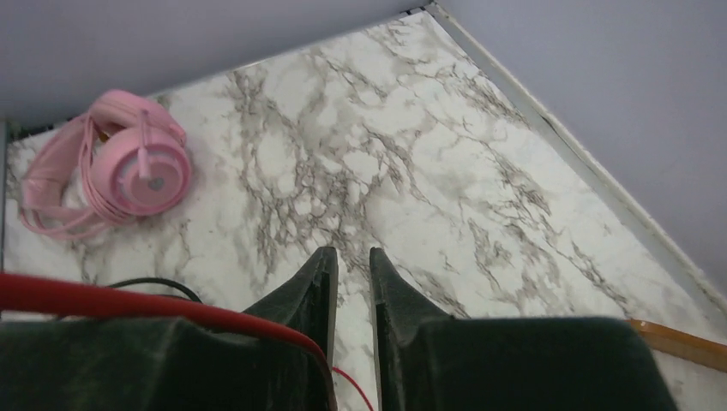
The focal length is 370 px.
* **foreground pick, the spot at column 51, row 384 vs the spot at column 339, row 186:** The spot at column 51, row 384
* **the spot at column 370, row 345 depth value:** 38.9 cm
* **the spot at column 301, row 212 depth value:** 47.1 cm
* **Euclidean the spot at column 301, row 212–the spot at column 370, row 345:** 18.3 cm
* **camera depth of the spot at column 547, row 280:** 41.8 cm
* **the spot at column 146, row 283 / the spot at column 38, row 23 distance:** 38.3 cm
